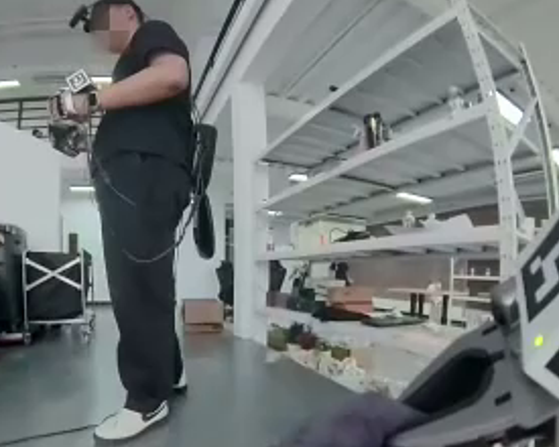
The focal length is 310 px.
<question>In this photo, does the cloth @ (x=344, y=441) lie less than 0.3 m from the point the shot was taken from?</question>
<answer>yes</answer>
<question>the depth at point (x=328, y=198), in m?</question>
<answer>2.42 m</answer>
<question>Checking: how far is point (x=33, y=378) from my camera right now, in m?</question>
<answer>1.10 m</answer>
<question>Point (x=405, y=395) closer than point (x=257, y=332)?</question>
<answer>yes</answer>
